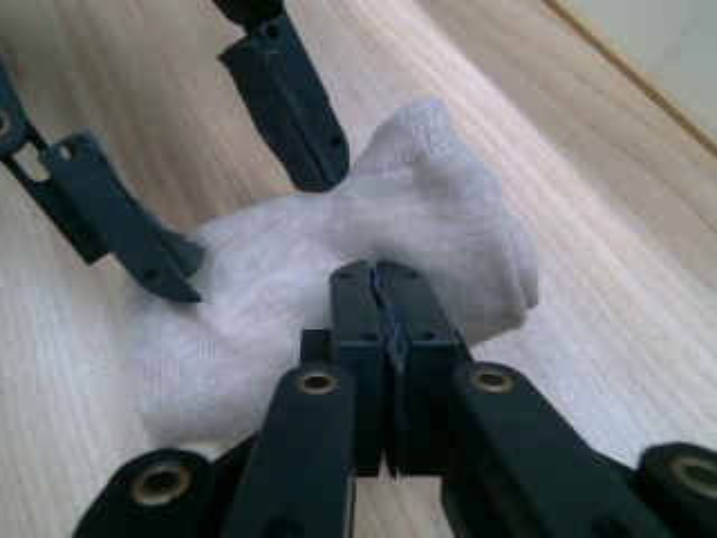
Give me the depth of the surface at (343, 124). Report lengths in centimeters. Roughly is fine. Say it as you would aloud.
Sixteen centimetres
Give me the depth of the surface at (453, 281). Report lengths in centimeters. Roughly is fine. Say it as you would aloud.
Nine centimetres
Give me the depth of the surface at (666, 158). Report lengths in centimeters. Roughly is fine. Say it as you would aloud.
Sixteen centimetres
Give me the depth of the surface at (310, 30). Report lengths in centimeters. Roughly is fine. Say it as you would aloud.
Eighteen centimetres
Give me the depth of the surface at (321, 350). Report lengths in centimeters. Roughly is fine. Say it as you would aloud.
Eight centimetres
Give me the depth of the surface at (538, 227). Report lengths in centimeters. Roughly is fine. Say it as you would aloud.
Fifteen centimetres
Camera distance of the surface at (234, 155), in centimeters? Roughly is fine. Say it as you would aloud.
Fifteen centimetres
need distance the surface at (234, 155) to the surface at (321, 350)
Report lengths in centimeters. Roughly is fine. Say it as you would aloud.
Nine centimetres
